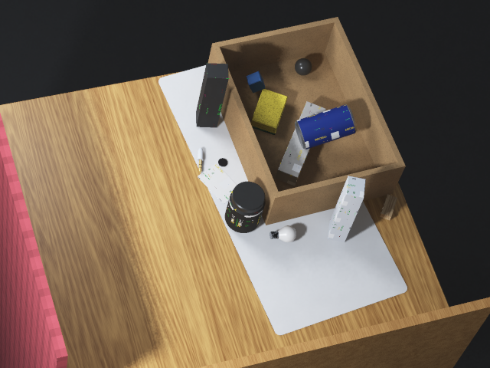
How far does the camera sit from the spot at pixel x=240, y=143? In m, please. 3.22 m.
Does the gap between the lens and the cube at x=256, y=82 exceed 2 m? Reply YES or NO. YES.
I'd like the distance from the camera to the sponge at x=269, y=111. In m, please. 3.28 m.
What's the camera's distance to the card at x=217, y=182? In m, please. 3.21 m.
